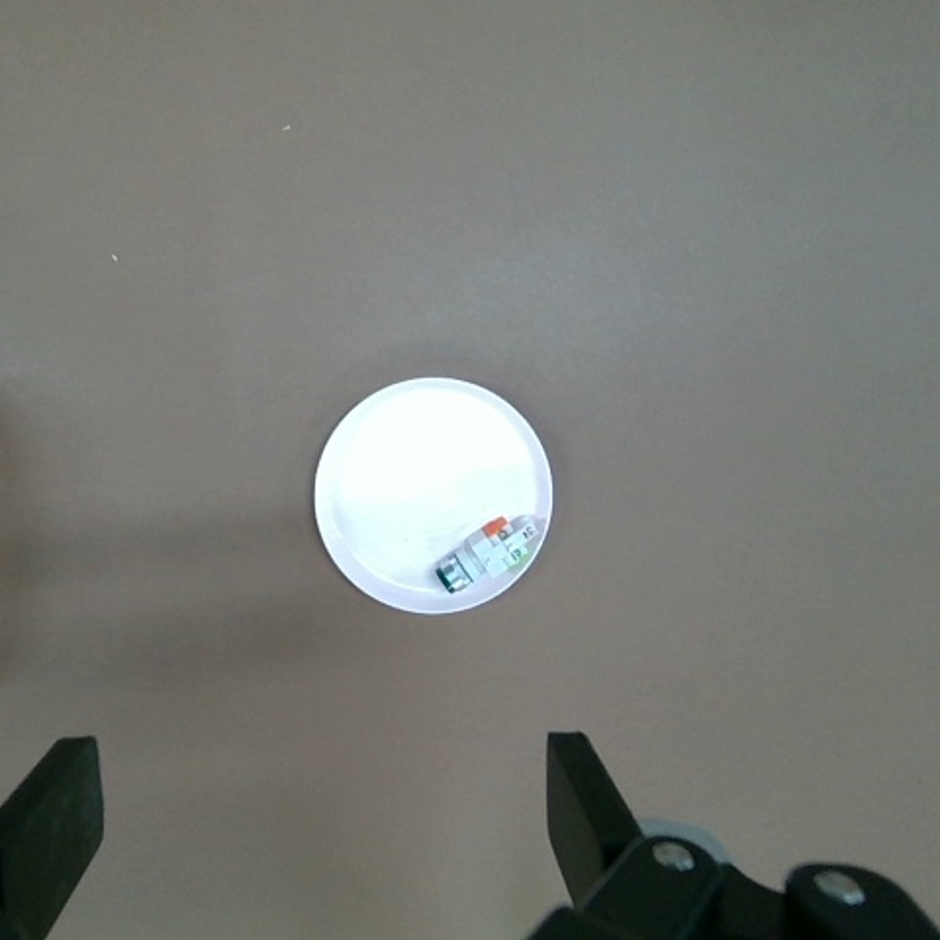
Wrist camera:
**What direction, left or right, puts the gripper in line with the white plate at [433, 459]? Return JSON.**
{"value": "right"}

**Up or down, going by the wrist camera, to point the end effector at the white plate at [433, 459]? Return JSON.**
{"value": "up"}

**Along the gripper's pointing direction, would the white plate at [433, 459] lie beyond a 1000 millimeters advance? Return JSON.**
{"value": false}

